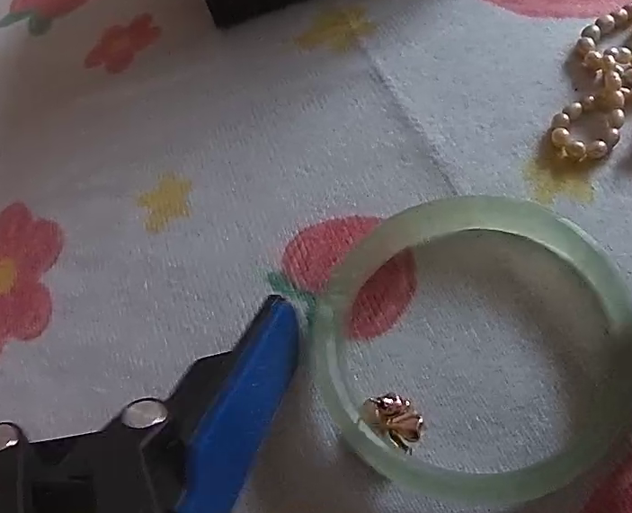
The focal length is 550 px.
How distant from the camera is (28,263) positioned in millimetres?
165

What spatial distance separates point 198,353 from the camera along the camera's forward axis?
0.14 meters

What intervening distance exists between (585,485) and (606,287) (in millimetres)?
47

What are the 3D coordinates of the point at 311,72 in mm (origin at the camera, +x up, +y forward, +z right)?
(59, 172, -3)

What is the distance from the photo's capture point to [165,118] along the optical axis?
179 millimetres

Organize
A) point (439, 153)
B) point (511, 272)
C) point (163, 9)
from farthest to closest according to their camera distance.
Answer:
point (163, 9), point (439, 153), point (511, 272)

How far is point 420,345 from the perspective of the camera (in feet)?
0.40

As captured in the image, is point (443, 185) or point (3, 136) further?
point (3, 136)

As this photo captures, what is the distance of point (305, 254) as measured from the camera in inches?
5.57

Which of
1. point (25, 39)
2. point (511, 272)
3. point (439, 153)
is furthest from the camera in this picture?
point (25, 39)

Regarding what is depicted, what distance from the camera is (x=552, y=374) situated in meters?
0.11

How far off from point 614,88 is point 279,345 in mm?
114

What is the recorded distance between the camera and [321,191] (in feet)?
0.49

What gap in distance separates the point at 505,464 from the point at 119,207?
0.13 m

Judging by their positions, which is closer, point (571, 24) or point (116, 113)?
point (571, 24)

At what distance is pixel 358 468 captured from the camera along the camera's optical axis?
0.375 feet

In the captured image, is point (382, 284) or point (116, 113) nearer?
point (382, 284)

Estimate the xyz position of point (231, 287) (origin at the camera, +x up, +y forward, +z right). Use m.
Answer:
(-0.008, 0.143, -0.022)

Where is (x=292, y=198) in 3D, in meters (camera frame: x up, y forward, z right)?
(0.016, 0.151, -0.006)

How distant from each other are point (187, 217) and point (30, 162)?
82 mm

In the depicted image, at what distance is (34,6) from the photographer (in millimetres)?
252

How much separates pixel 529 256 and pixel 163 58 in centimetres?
15.0

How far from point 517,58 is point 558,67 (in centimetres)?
1.3
